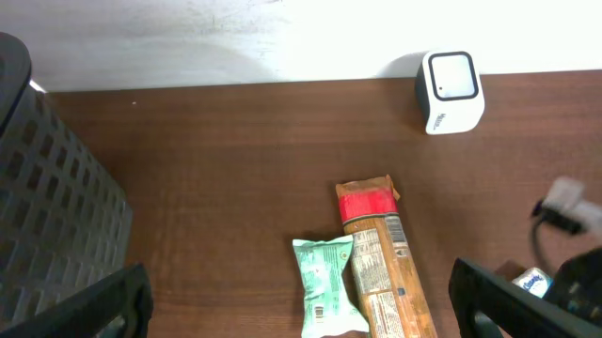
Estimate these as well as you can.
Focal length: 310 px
does the gripper need to shift right to line up with the green packet
Answer: yes
Camera distance of the green packet in centimetres? Just the number.
Answer: 38.2
